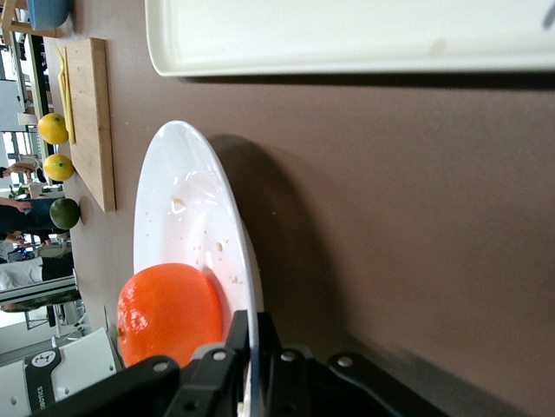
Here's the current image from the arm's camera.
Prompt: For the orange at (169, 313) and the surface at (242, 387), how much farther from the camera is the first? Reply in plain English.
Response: The gap is 5.6 centimeters.

